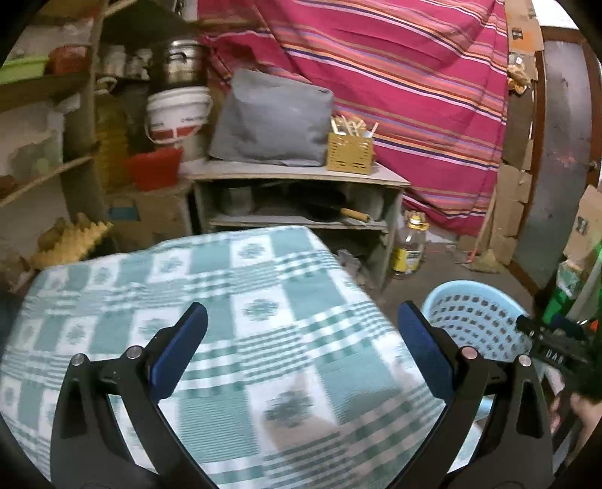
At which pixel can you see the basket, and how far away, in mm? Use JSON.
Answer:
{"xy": [478, 316], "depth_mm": 331}

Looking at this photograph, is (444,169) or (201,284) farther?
(444,169)

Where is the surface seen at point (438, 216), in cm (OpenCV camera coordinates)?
(84.9, -14.3, 124.6)

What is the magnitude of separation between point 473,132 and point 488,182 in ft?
1.264

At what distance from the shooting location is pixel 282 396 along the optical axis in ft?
0.659

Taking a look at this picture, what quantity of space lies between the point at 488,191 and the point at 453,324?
53.30 inches

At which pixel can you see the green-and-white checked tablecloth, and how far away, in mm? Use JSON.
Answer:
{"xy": [188, 286], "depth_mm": 342}

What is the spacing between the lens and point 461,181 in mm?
1115

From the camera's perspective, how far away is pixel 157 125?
745mm

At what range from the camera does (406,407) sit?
177 millimetres

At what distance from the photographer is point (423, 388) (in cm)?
19.3

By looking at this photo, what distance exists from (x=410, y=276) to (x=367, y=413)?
1.103m

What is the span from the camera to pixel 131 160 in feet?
2.042

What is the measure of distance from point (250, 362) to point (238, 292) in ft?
0.409

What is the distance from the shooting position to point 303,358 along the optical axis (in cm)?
24.5

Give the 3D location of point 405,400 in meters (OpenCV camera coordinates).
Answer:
(0.111, 0.170, 0.184)

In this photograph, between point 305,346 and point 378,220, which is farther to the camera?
point 378,220

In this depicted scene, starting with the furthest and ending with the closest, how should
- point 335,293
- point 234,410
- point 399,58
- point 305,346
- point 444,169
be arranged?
point 444,169, point 399,58, point 335,293, point 305,346, point 234,410

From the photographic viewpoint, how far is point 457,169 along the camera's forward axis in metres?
1.076
